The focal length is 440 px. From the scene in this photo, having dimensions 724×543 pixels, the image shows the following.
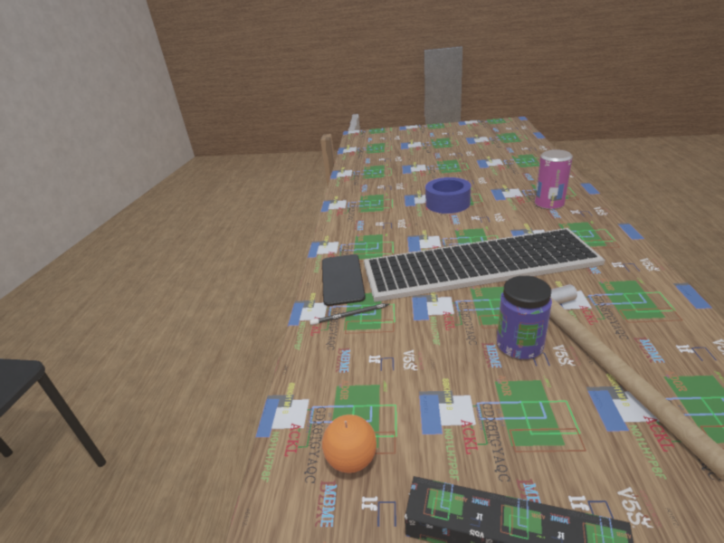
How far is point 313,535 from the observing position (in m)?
0.47

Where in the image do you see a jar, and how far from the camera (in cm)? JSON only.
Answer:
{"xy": [524, 317], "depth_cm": 60.0}

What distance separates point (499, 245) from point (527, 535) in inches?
22.44

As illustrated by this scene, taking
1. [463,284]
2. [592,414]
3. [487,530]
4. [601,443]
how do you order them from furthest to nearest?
[463,284] → [592,414] → [601,443] → [487,530]

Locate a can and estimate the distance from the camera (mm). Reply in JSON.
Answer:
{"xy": [553, 179], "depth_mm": 985}

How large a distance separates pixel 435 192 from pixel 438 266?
278 millimetres

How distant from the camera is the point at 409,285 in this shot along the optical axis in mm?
801

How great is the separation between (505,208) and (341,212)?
40.0 cm

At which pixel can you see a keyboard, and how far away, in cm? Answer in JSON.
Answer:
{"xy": [478, 263], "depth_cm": 84.1}

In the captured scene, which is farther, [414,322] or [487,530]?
[414,322]

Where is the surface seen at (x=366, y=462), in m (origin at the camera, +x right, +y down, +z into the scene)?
(0.006, 0.218, 0.504)

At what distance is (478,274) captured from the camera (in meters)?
0.81

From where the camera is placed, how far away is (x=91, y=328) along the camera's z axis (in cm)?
214.6

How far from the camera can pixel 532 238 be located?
0.90 metres

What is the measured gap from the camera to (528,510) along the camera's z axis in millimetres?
433

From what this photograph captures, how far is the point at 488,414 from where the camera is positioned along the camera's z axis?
57.5 cm

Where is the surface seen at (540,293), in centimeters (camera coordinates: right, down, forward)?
(24.2, 3.0, 59.8)

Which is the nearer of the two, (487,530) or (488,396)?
(487,530)

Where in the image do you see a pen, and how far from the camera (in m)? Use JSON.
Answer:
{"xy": [348, 313], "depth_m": 0.765}

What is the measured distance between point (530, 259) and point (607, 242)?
18.5cm

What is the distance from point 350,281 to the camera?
846 millimetres
